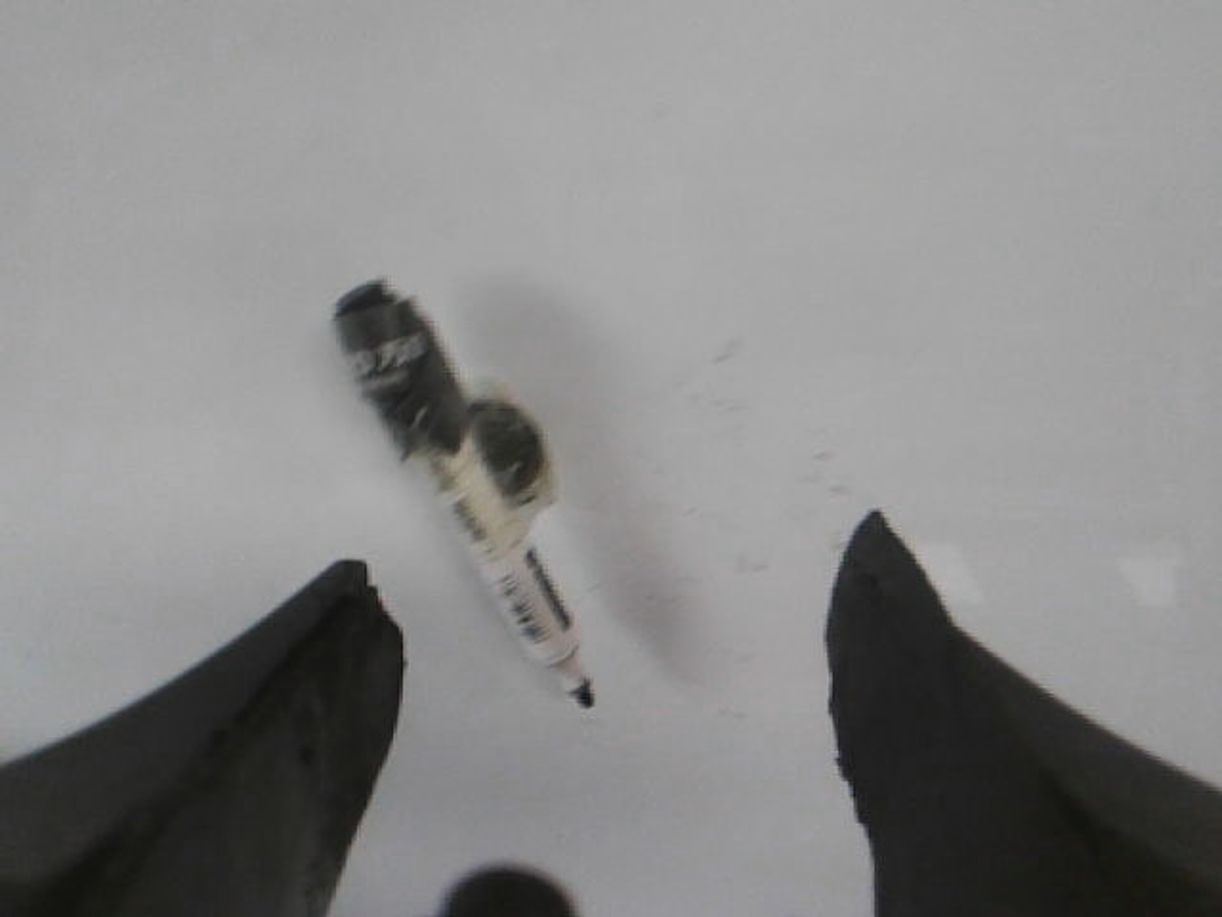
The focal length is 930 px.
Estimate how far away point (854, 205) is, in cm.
22.3
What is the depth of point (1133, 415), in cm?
24.2
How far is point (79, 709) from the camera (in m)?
0.333
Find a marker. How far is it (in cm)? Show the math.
Location: (464, 488)
Edge pixels: (451, 510), (545, 448)
Size in pixels = √((545 − 451)² + (510 − 448)²) = 113 px
Real size ≈ 3.2 cm
Depth = focal length × real size ÷ size in pixels = 930 × 3.2 ÷ 113 = 26.3 cm
